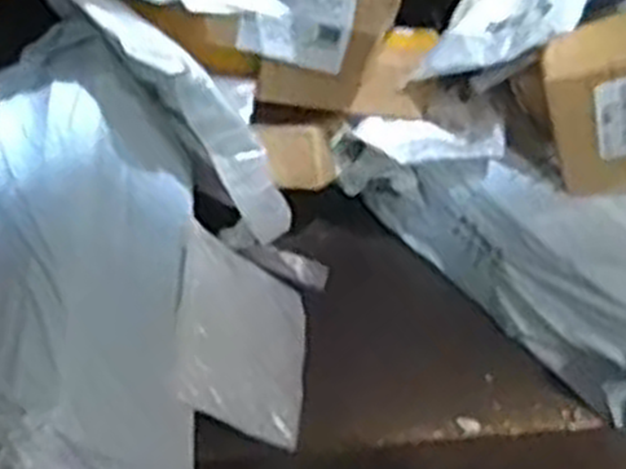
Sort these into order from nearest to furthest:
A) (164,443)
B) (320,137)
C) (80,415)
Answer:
(80,415), (164,443), (320,137)

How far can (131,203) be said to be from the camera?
2.184 ft

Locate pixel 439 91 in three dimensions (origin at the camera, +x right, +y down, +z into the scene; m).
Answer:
(0.093, -0.106, 0.756)

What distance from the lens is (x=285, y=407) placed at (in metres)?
0.730

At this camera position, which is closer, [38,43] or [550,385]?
[38,43]

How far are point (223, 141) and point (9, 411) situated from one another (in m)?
0.238

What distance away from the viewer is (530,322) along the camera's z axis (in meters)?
0.775

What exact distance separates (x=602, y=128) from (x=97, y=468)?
39.5 centimetres

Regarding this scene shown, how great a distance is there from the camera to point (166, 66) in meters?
0.587

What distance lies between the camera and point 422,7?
30.47 inches

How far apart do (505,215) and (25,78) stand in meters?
0.352

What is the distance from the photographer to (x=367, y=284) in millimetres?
820

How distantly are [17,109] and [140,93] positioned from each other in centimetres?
8.7

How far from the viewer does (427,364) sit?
2.574 ft

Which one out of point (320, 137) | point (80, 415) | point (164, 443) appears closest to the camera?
point (80, 415)

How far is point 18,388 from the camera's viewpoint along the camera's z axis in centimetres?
55.0

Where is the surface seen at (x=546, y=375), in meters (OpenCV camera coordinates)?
(0.178, 0.108, 0.784)

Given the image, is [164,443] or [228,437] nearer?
[164,443]

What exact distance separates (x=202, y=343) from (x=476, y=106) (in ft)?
0.878

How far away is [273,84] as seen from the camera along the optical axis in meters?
0.752

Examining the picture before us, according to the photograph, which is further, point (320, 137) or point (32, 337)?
point (320, 137)

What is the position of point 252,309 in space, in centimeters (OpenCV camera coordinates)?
(-4.5, 5.6, 74.8)

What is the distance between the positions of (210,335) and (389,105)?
21.2cm
